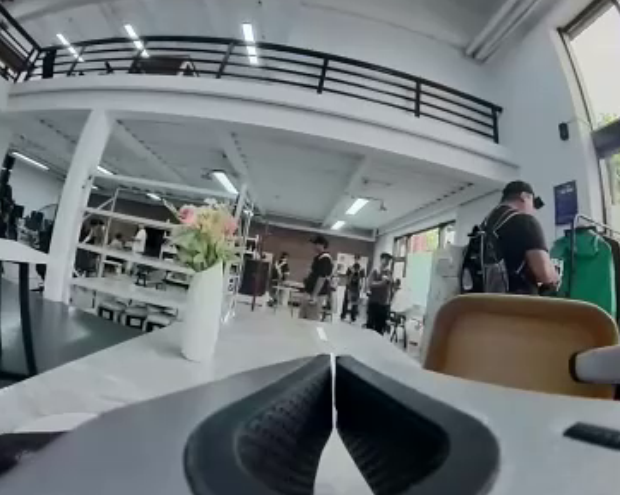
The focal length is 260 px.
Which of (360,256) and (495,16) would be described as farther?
(360,256)

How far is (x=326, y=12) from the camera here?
9.895 ft

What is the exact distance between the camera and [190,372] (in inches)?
16.45

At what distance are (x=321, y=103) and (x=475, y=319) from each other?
274.9 centimetres

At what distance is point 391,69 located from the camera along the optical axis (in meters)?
2.781

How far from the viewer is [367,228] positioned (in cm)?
549.3

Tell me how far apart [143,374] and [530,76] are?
449.5cm

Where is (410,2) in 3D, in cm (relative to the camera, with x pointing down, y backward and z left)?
(-386.8, -291.6, -153.3)

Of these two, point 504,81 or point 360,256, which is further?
point 360,256

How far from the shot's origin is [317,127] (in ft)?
8.309

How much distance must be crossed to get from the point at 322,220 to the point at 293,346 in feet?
16.067

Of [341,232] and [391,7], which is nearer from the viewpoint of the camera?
[391,7]

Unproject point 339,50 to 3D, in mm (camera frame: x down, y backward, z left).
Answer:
(-2684, -2963, -378)

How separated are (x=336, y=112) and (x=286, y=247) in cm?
347.8

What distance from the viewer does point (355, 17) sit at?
3028 mm

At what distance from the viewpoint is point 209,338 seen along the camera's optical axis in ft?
1.605

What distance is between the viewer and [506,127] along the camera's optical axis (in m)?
2.876
